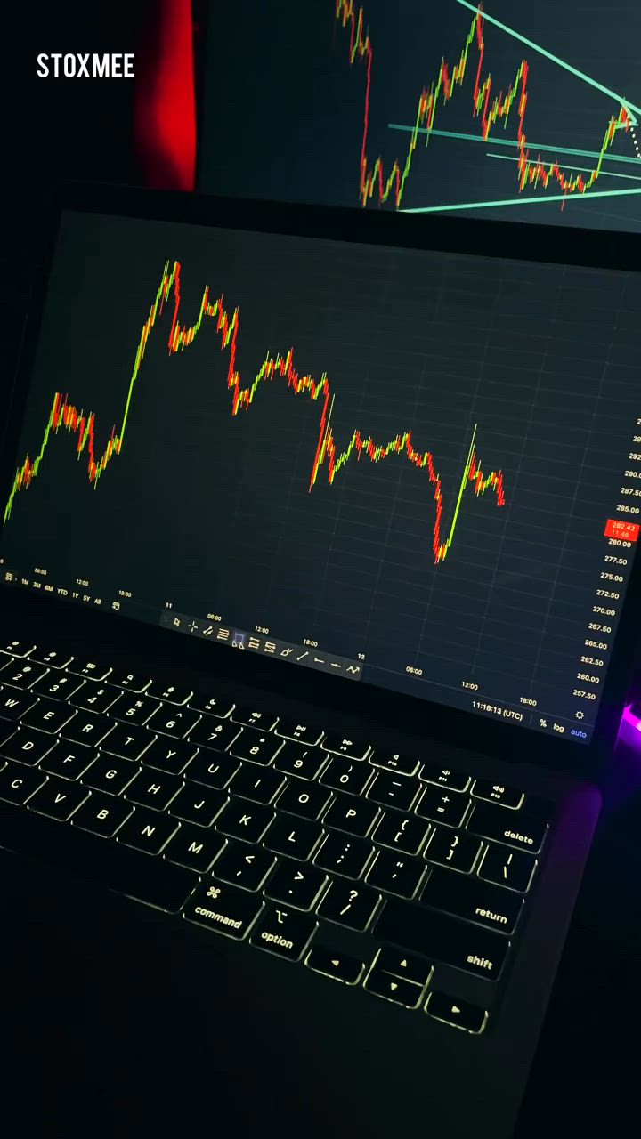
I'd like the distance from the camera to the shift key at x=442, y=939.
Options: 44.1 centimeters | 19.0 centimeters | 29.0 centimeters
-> 29.0 centimeters
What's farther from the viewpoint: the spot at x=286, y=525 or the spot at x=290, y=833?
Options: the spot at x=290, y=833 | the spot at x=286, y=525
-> the spot at x=286, y=525
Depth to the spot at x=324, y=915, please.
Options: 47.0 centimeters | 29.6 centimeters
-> 29.6 centimeters
